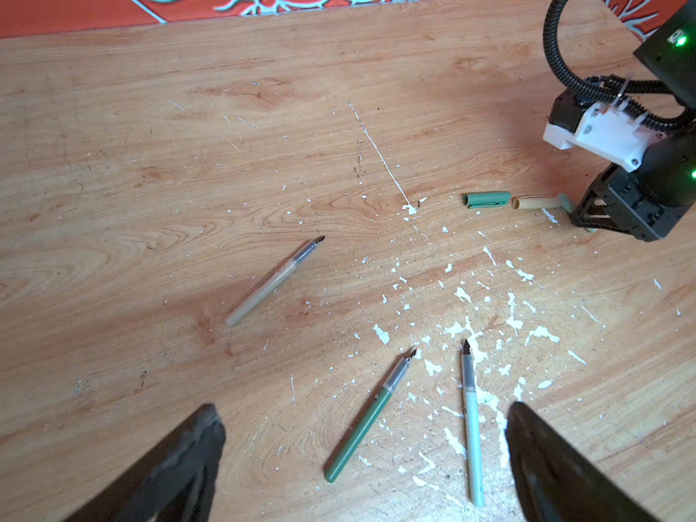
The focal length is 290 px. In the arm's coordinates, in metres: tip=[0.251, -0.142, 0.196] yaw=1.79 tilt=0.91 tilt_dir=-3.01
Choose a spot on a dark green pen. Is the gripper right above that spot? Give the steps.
Dark green pen: at (401, 368)
Where the gripper would land: (335, 406)
Offset right in the image ~ 0.060 m
Offset up in the image ~ 0.029 m
Image right, in the arm's axes = (cos(yaw), sin(yaw)) = (cos(1.79), sin(1.79)) = (-0.217, 0.976)
Image up, in the arm's axes = (-sin(yaw), cos(yaw)) = (-0.976, -0.217)
Move = offset right * image right + offset up * image up = 0.060 * (-0.217, 0.976) + 0.029 * (-0.976, -0.217) = (-0.041, 0.052) m
New position = tip + move = (0.251, -0.142) + (-0.041, 0.052) = (0.210, -0.090) m
Length of the move = sqrt((-0.041)**2 + 0.052**2) = 0.066 m
Lined up (within 0.02 m)? 0.066 >= 0.02, so no
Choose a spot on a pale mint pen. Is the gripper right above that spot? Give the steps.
Pale mint pen: at (470, 397)
Where the gripper would land: (335, 406)
Offset right in the image ~ 0.121 m
Offset up in the image ~ 0.006 m
Image right, in the arm's axes = (cos(yaw), sin(yaw)) = (cos(1.79), sin(1.79)) = (-0.217, 0.976)
Image up, in the arm's axes = (-sin(yaw), cos(yaw)) = (-0.976, -0.217)
Move = offset right * image right + offset up * image up = 0.121 * (-0.217, 0.976) + 0.006 * (-0.976, -0.217) = (-0.032, 0.117) m
New position = tip + move = (0.251, -0.142) + (-0.032, 0.117) = (0.219, -0.025) m
Length of the move = sqrt((-0.032)**2 + 0.117**2) = 0.121 m
Lined up (within 0.02 m)? 0.121 >= 0.02, so no
